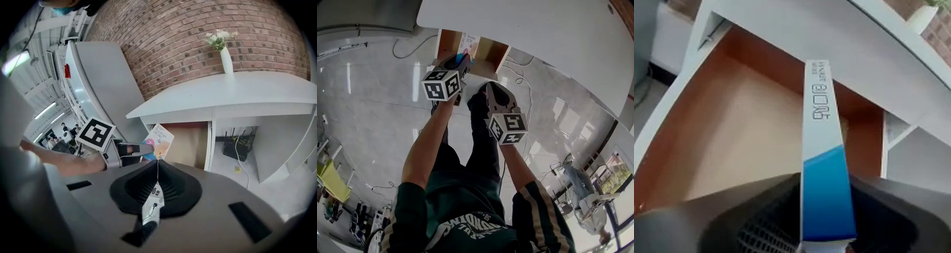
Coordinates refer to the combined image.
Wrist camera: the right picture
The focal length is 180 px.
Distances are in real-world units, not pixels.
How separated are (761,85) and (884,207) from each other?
0.274m

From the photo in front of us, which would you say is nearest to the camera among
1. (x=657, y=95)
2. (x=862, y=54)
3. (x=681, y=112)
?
(x=862, y=54)

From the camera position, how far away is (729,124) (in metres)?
0.275

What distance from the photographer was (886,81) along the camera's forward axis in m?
0.183

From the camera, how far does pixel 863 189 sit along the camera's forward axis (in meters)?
0.087

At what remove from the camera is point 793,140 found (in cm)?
31.8

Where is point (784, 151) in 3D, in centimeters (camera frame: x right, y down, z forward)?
(-1.3, 4.1, 30.8)

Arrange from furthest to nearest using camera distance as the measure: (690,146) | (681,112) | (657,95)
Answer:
1. (657,95)
2. (690,146)
3. (681,112)

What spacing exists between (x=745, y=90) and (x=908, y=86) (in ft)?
0.778

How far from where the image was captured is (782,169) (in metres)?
0.302

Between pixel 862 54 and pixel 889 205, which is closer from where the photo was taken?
pixel 889 205

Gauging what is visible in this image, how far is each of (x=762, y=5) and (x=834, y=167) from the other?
13.8cm

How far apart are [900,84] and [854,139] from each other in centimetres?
15.8

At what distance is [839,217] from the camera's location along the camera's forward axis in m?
0.086

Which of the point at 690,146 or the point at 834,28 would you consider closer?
the point at 834,28

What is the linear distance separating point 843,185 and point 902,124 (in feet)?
0.708

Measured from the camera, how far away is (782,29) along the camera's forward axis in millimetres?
152

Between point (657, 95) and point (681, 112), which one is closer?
point (681, 112)

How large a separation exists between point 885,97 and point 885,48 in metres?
0.070

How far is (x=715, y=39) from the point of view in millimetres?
189

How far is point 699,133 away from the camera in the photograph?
25.1cm

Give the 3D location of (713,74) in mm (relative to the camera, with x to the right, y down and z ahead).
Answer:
(-118, -73, 264)

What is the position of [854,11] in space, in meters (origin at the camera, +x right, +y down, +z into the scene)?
(0.049, -0.095, 0.128)
